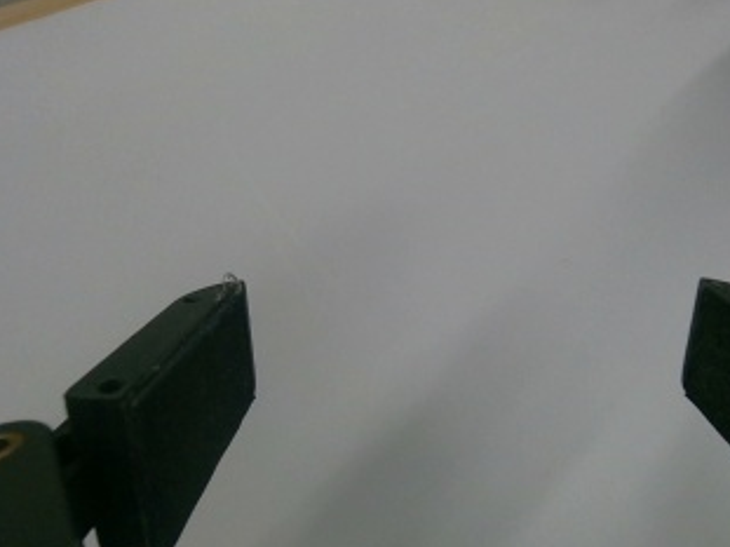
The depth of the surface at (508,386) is 15.7 cm.
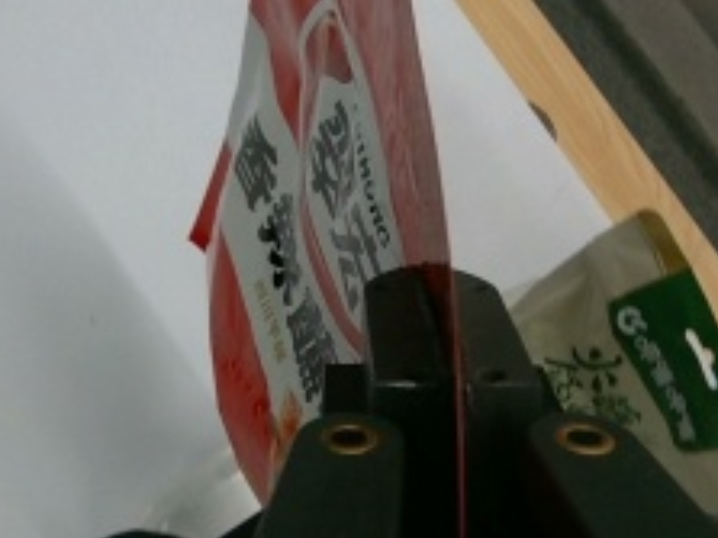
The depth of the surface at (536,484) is 7.0 cm.
